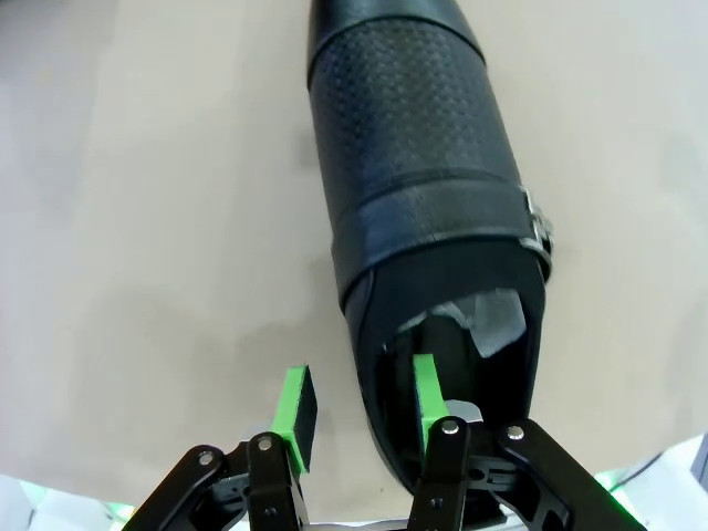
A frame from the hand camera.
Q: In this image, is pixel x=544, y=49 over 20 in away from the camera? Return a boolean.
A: False
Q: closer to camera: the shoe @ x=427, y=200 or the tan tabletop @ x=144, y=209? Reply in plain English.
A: the shoe
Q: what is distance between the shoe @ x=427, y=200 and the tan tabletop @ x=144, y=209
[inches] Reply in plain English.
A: ~6.2 in
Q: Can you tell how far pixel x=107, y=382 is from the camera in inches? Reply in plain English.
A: 8.6 in or so.
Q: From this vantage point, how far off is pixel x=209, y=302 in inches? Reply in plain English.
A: Its depth is about 8.3 in.
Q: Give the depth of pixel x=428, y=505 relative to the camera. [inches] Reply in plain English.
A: About 3.0 in from the camera.
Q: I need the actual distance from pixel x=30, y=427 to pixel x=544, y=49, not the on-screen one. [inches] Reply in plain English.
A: Looks like 17.6 in.
